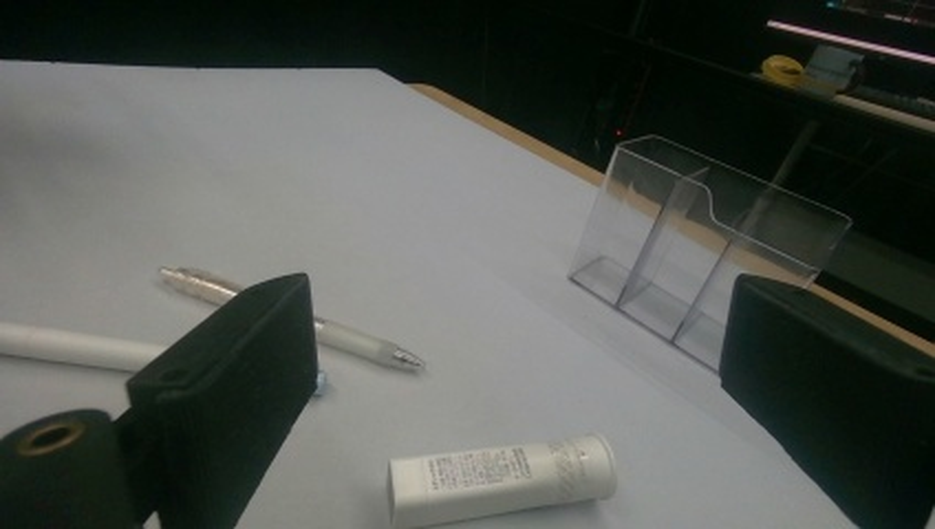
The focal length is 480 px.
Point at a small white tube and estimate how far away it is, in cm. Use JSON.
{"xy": [501, 477], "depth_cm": 17.9}
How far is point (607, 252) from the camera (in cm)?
31.7
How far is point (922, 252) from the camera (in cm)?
150.8
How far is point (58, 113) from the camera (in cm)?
38.5
